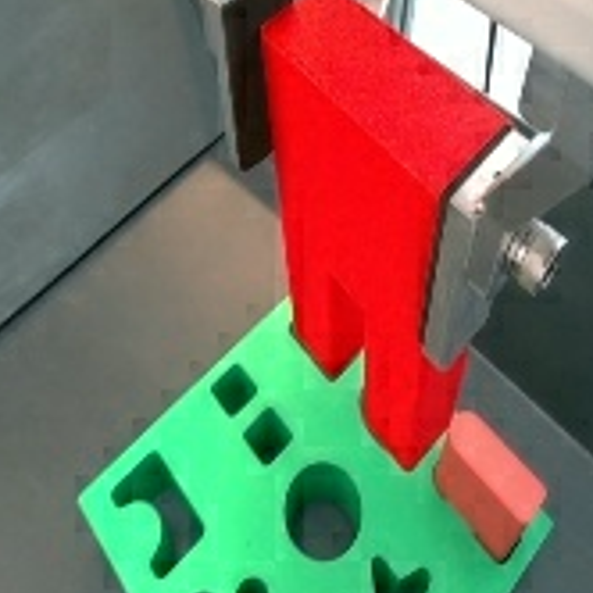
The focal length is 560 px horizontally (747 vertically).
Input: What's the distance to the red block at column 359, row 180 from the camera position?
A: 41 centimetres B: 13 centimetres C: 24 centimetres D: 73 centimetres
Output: B: 13 centimetres
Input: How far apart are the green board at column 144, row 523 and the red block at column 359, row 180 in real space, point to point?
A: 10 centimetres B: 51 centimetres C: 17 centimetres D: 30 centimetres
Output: D: 30 centimetres
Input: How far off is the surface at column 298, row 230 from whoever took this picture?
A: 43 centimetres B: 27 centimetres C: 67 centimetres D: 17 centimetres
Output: D: 17 centimetres
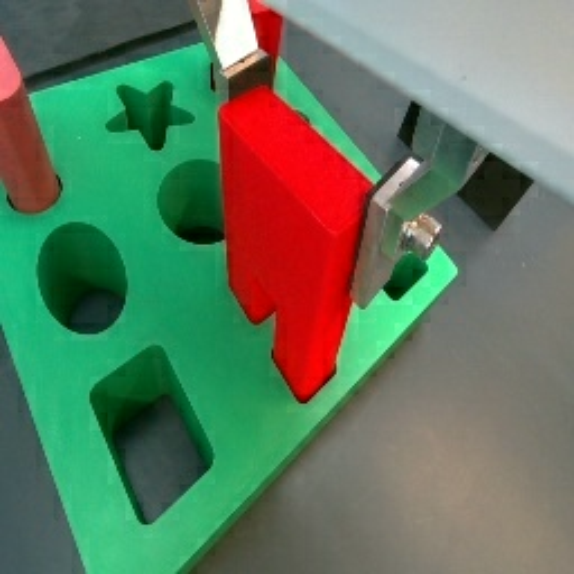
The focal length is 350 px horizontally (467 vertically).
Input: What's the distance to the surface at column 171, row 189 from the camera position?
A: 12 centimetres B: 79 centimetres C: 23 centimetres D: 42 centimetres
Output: C: 23 centimetres
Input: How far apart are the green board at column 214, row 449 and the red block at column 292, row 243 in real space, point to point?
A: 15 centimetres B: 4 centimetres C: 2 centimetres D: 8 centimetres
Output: D: 8 centimetres
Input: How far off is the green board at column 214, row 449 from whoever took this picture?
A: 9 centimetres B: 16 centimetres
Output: B: 16 centimetres
